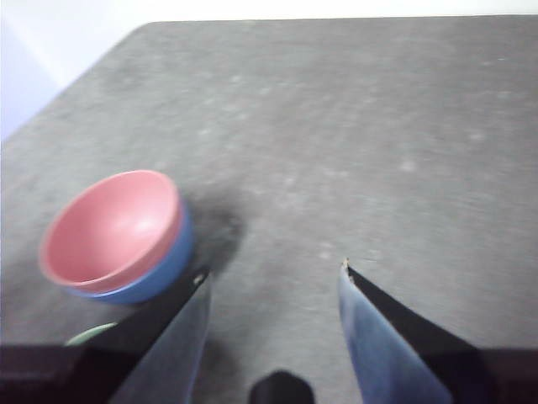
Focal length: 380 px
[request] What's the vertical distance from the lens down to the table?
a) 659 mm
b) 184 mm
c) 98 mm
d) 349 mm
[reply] d)
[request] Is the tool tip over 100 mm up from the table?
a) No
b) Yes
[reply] b)
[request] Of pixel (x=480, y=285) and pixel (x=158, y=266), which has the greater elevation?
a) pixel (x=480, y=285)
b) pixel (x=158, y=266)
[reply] b)
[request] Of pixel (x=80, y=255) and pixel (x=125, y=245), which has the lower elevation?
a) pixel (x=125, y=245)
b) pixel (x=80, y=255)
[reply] a)
